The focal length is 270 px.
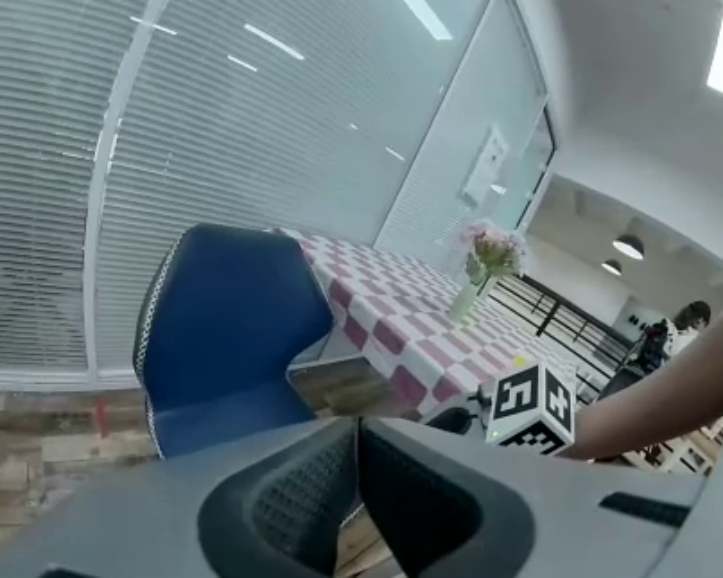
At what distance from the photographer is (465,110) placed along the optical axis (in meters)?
1.25

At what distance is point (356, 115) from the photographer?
91.9 centimetres

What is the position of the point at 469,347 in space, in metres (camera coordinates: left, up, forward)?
(-0.288, -0.157, 0.688)

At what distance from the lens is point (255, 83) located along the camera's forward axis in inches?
25.81

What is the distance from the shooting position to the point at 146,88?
1.588ft

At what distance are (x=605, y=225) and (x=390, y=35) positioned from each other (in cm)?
446.2

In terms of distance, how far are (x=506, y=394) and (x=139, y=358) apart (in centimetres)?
50.3

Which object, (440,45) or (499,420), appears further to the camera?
(440,45)

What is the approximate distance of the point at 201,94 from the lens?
0.58m

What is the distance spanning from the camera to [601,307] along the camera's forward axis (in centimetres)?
355.9

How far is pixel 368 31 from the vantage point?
2.448 ft

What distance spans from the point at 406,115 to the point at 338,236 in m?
0.62

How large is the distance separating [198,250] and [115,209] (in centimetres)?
45.7

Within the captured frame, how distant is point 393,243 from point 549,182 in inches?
98.06

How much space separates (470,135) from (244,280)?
1.51 meters

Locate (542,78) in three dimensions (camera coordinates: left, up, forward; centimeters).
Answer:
(-139.3, 161.2, 151.6)

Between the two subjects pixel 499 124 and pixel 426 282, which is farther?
pixel 499 124

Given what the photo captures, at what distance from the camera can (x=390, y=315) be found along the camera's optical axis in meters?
0.65

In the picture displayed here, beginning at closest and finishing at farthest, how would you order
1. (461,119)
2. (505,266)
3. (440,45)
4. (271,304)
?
(271,304) < (505,266) < (440,45) < (461,119)

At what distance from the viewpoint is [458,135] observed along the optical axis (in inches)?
52.05

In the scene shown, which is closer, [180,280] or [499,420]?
[499,420]

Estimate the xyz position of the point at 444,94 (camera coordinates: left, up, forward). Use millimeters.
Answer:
(-402, 944, 1109)

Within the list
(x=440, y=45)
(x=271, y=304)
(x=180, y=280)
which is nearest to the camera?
(x=180, y=280)
